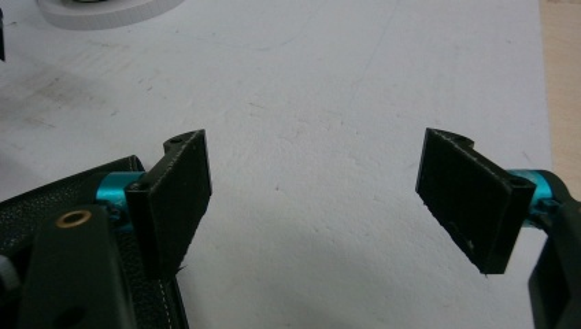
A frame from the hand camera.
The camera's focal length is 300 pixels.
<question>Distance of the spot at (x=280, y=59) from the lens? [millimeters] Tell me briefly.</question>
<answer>The camera is separated from the spot at (x=280, y=59) by 243 mm.</answer>
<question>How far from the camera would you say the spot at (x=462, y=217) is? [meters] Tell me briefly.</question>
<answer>The camera is separated from the spot at (x=462, y=217) by 0.086 m.</answer>
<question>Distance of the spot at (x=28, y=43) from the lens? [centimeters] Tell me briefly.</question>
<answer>Relative to the camera, the spot at (x=28, y=43) sits at a depth of 28.5 cm.</answer>
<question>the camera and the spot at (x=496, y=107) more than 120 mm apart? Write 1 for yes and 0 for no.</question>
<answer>1</answer>
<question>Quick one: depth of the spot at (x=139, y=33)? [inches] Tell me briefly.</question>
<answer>The range from the camera to the spot at (x=139, y=33) is 11.2 in.</answer>
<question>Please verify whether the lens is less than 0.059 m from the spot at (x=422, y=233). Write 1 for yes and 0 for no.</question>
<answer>0</answer>
